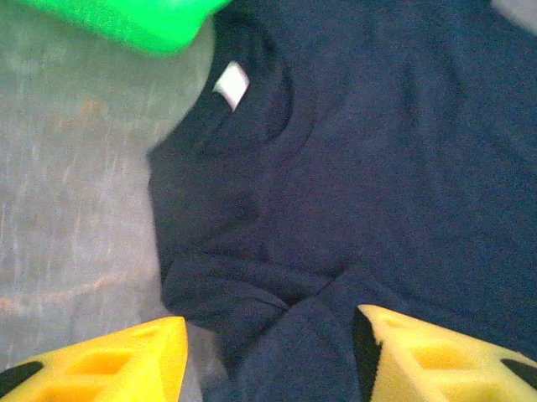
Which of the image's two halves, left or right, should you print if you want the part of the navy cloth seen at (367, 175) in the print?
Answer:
Right
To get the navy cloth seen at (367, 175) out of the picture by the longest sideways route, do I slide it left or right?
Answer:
Left
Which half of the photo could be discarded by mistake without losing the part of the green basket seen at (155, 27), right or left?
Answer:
Right
